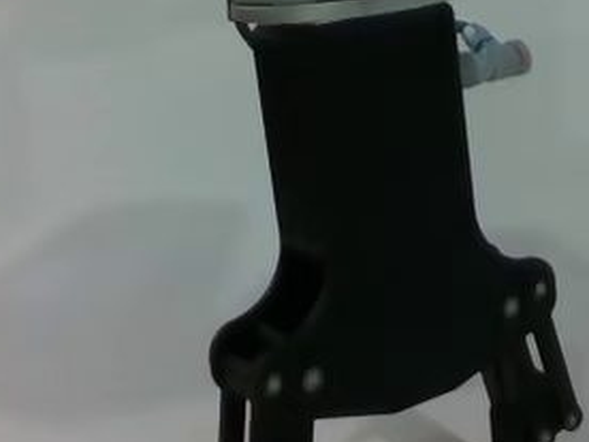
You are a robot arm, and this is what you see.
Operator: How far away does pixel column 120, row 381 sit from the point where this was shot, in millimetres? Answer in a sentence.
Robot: The estimated depth of pixel column 120, row 381 from the camera is 479 millimetres.
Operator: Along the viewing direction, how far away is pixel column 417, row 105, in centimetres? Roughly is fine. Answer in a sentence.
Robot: Pixel column 417, row 105 is at a depth of 26 centimetres.
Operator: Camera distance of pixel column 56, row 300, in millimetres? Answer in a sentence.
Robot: Along the camera's viewing axis, pixel column 56, row 300 is 523 millimetres out.
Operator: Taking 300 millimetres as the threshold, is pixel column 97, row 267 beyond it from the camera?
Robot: Yep
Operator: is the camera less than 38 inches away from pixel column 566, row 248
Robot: Yep
